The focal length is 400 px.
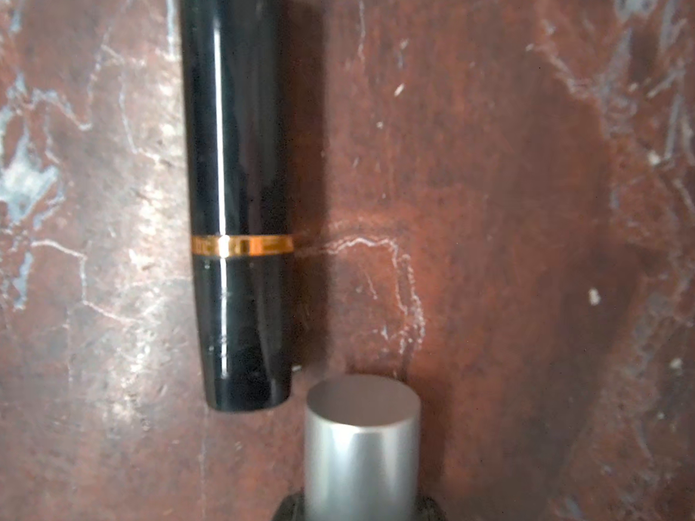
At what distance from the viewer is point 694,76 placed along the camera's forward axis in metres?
0.086

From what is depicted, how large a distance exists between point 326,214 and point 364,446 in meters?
0.046

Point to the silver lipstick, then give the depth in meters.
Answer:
[361,432], 0.069 meters

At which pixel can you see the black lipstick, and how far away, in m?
(238, 170), 0.073 m

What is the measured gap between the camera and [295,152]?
0.090 metres

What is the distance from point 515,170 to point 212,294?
0.224 feet

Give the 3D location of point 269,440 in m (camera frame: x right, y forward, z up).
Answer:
(-0.019, 0.097, -0.041)

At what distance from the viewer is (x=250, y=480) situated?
98mm

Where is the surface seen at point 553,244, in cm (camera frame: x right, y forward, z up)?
(4.7, 9.1, 0.3)

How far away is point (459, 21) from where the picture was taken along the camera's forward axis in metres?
0.087

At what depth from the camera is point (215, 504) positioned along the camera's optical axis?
99 mm

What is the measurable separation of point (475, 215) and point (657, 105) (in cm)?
4.4

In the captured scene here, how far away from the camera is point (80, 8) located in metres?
0.089

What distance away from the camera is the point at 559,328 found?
0.092 metres

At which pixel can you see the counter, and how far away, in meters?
[663, 294], 0.091 meters

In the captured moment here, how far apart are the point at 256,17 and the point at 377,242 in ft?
0.152

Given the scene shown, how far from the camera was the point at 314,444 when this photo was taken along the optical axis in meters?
0.074
